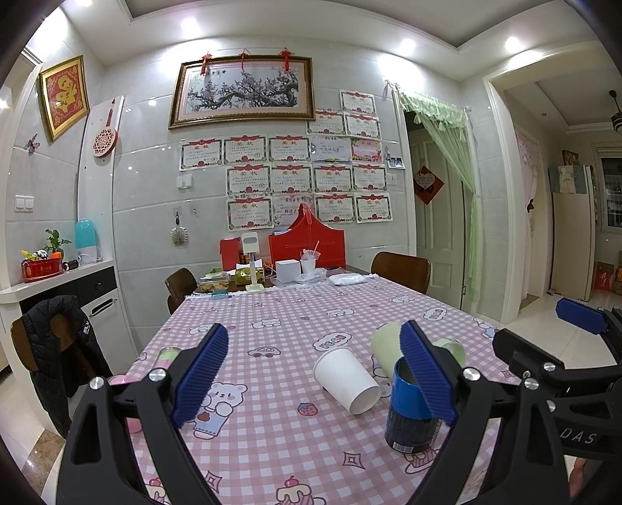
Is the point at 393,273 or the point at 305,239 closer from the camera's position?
the point at 393,273

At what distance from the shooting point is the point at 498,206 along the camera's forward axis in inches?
66.17

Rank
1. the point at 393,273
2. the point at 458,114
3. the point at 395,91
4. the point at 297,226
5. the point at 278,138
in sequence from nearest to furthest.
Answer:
the point at 393,273 → the point at 297,226 → the point at 278,138 → the point at 395,91 → the point at 458,114

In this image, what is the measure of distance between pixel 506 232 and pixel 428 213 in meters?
0.878

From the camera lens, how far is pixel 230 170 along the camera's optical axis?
1.317 m

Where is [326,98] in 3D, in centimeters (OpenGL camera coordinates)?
(9.4, 112.0, -139.3)

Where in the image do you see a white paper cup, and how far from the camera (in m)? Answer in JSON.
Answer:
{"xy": [346, 378], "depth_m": 0.285}

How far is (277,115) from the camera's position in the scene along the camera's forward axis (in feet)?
4.318

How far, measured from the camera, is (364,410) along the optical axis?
275 mm

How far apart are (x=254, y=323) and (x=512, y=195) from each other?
7.281ft

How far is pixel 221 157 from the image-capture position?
1290mm

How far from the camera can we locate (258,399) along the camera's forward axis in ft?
1.032

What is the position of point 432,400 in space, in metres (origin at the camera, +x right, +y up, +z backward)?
(0.046, -0.054, -0.073)

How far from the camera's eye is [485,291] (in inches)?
75.94

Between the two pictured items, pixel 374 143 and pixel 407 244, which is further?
pixel 407 244

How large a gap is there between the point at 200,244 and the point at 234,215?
0.886 ft

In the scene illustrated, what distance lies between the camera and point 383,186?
62.09 inches

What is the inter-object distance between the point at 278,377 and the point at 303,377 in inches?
1.71
